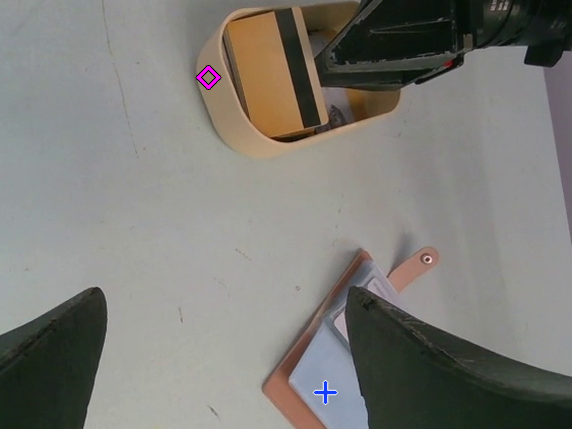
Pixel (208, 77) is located 21.6 cm from the end effector's fingertips.
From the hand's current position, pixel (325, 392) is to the right.
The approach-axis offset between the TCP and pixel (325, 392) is 4.6 cm.
